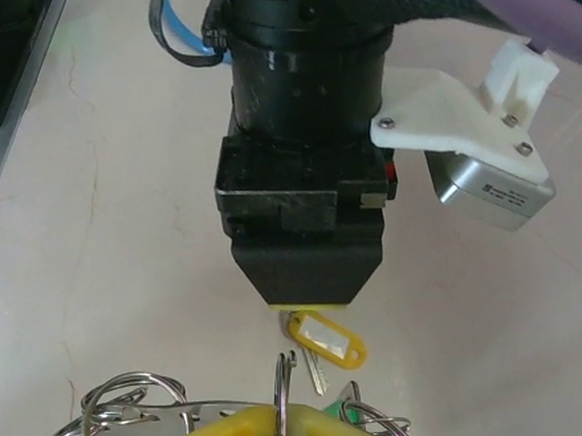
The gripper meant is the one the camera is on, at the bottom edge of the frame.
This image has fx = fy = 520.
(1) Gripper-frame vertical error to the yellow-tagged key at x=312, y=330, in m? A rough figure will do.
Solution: It's 0.10 m down in the gripper's frame.
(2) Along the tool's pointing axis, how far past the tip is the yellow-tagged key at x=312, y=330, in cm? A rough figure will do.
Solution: Estimated 18 cm.
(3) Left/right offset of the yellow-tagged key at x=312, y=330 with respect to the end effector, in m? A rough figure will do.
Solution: I'd say 0.02 m right.
